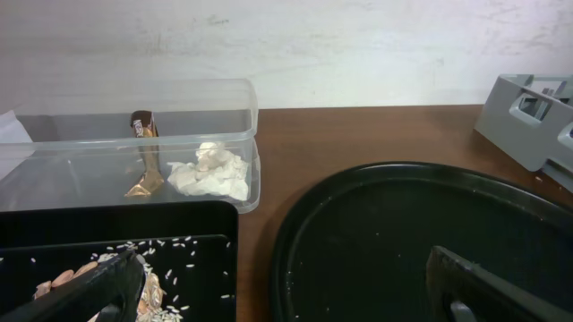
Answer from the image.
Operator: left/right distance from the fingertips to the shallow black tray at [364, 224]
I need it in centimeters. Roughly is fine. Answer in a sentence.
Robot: That's 9 centimeters to the right.
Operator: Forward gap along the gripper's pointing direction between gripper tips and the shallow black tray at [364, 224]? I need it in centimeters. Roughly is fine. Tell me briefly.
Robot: 20 centimeters from the fingertips.
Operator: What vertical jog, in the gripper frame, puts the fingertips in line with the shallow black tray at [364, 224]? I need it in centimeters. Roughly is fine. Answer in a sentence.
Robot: Shift 14 centimeters down.
